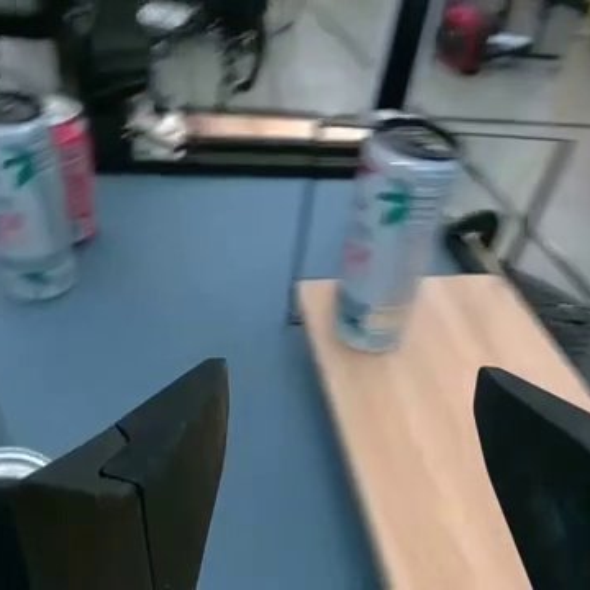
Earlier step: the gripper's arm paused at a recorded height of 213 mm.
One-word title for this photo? Cans
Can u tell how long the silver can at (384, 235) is around 163 mm
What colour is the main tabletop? Blue-grey
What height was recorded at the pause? 213 mm
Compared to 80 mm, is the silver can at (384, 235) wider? no
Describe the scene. A dark two-fingered gripper reaches over a blue-grey surface with a light wooden board on it. A pale can with green and pink markings stands on the board, and a similar can and a red one stand at the left. The background is a blurry room with a light floor.
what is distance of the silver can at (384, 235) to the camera around 332 mm
